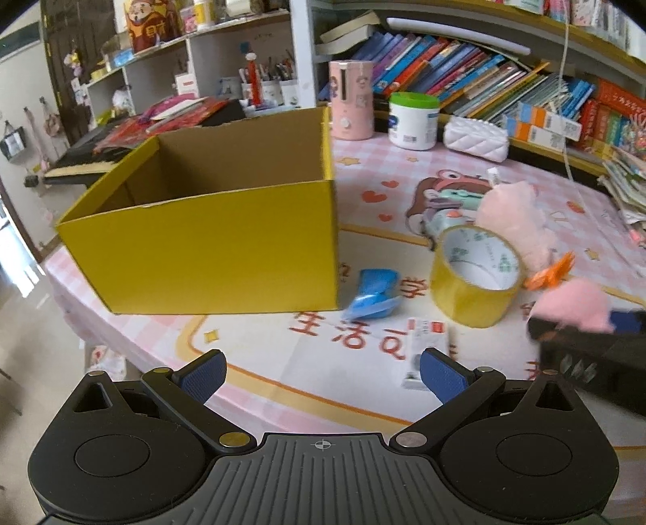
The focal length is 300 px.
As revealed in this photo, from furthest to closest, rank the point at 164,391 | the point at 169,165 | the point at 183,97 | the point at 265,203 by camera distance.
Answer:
the point at 183,97 → the point at 169,165 → the point at 265,203 → the point at 164,391

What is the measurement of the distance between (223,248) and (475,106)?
648 millimetres

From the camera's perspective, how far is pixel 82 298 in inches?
11.25

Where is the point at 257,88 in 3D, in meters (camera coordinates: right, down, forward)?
(-0.167, -0.475, 0.633)

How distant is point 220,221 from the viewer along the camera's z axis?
189 mm

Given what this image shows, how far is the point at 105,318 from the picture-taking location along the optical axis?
0.263m

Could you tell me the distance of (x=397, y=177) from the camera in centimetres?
43.5

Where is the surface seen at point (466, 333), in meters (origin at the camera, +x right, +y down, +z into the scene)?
(0.120, 0.046, 0.232)

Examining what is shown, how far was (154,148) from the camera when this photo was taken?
33.4cm

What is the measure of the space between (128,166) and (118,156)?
0.481 meters

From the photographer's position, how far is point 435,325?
22.2 centimetres

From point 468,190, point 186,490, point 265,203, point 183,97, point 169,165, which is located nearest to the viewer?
point 186,490

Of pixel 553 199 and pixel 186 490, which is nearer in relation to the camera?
pixel 186 490

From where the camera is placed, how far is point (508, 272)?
0.250m

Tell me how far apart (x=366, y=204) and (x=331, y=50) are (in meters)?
0.459

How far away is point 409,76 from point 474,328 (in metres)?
0.598

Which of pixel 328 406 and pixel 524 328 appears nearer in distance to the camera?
pixel 328 406

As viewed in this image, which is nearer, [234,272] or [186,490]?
[186,490]

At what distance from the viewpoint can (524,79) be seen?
43.2cm

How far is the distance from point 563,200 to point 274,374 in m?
0.531

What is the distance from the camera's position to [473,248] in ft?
0.917

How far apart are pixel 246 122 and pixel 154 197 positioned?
0.157 m

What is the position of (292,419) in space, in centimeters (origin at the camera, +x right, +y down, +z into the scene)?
(-2.3, 9.8, 19.2)
